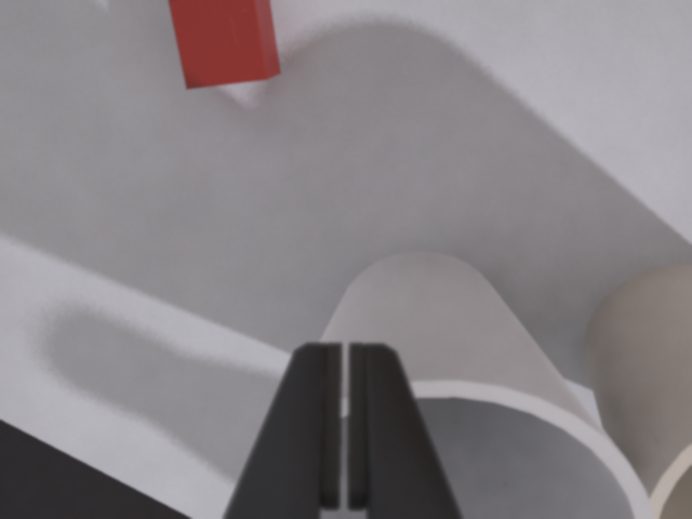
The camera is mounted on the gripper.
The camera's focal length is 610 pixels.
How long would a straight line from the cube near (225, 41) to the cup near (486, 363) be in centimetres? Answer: 9.5
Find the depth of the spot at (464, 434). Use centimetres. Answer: 17.6
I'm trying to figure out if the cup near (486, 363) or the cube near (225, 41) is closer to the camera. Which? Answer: cup
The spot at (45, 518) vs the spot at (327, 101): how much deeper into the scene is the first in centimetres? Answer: 41.5
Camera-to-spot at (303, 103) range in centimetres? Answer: 16.8
